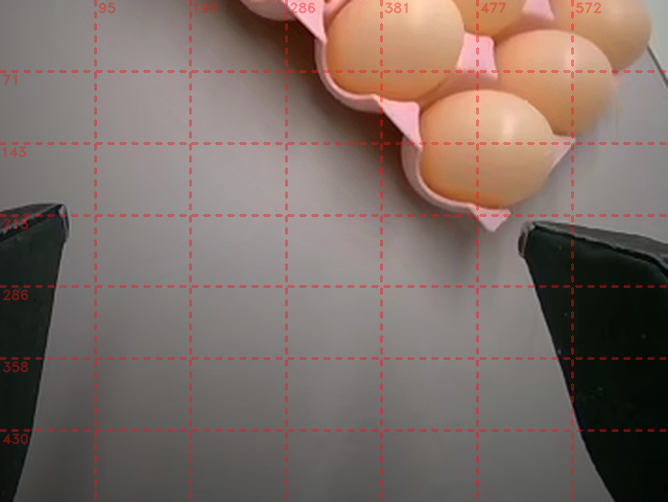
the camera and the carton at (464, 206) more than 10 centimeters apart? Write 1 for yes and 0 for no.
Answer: 1
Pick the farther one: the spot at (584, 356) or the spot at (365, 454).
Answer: the spot at (365, 454)
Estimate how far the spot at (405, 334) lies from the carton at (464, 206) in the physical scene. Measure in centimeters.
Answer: 4.5 centimeters
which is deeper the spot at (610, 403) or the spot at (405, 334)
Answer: the spot at (405, 334)
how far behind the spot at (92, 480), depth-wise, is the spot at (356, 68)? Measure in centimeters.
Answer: 5.5 centimeters
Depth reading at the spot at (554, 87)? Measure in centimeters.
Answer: 25.6 centimeters
